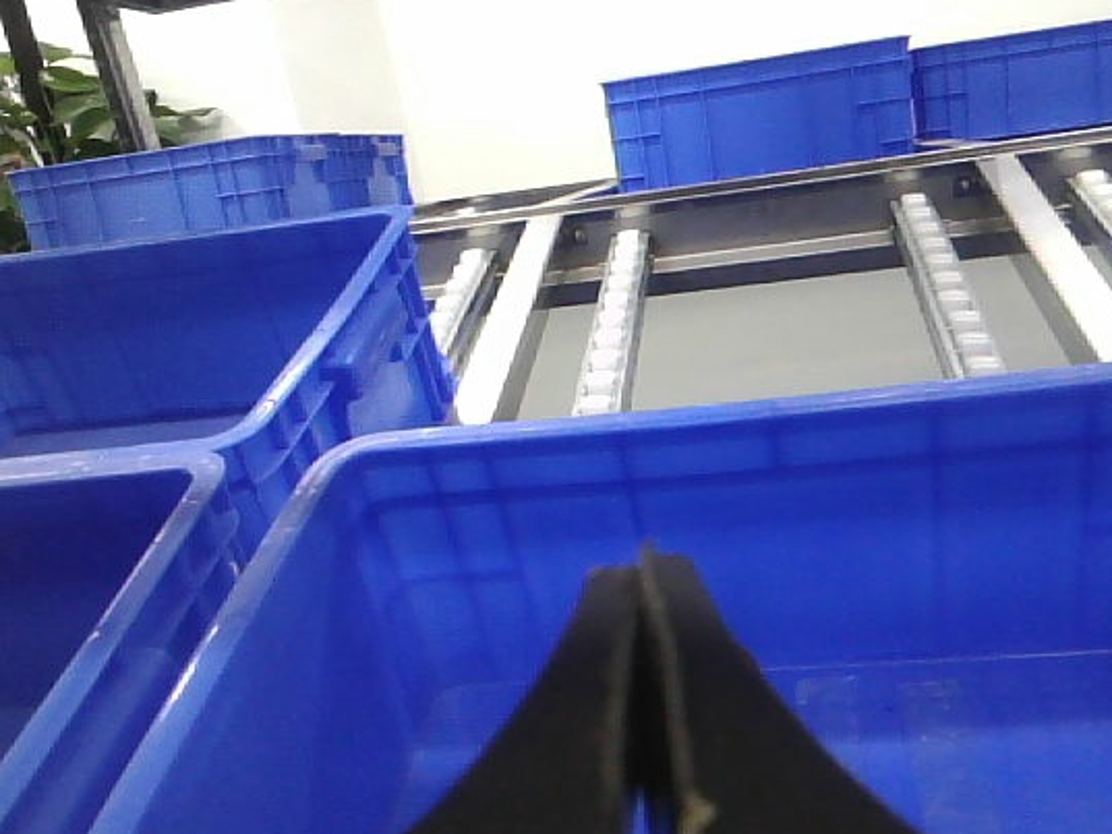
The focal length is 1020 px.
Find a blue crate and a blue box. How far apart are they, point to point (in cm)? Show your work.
Blue crate: pixel (831, 104), depth ≈ 145.4 cm
Blue box: pixel (276, 176), depth ≈ 155.7 cm
Difference in the image plane ≈ 82.7 cm
Depth difference = 155.7 - 145.4 = 10.3 cm
Straight-line distance = sqrt(difference in the image plane^2 + depth difference^2) = sqrt(82.7^2 + 10.3^2) = 83.3 cm
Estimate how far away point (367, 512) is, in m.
0.493
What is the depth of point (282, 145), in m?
1.595
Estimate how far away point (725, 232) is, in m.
1.140
